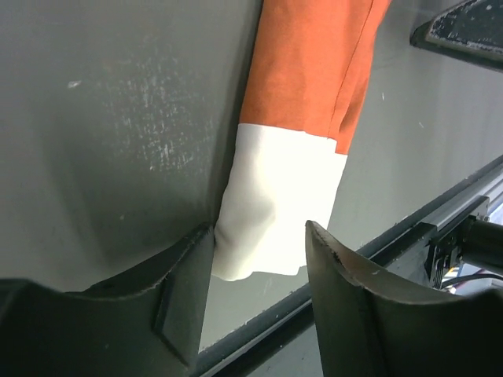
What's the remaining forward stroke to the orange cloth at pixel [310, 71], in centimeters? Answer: 5.7
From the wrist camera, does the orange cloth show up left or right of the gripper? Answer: right
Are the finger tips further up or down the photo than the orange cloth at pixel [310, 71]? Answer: down
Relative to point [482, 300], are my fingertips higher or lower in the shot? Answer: higher
